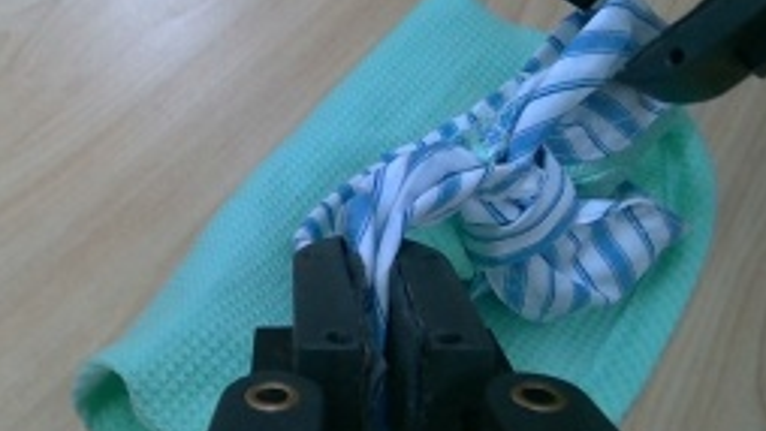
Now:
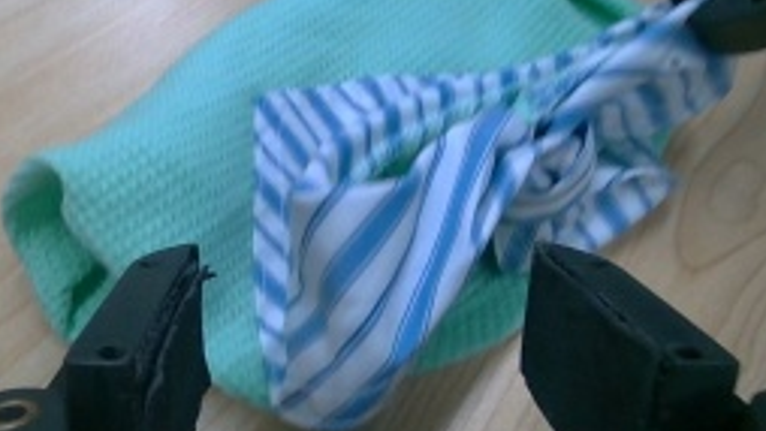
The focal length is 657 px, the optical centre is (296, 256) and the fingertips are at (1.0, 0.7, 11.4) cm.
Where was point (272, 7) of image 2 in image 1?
[298, 149]
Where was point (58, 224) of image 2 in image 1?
[128, 413]
